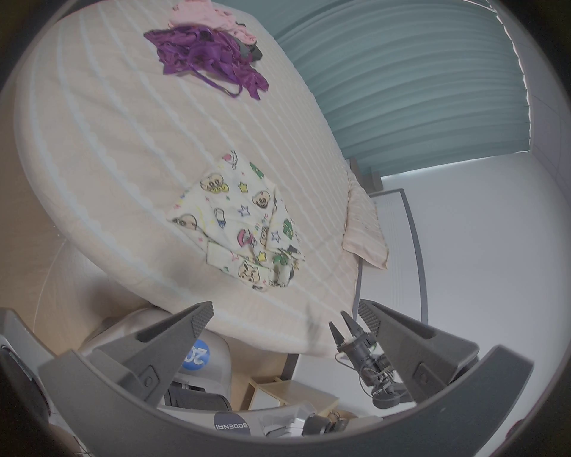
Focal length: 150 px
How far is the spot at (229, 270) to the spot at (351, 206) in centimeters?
93.1 centimeters
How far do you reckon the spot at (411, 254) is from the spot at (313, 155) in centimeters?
92.7 centimeters
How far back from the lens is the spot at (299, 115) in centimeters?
66.4 centimeters
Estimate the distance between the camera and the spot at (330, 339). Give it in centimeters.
58.8 centimeters
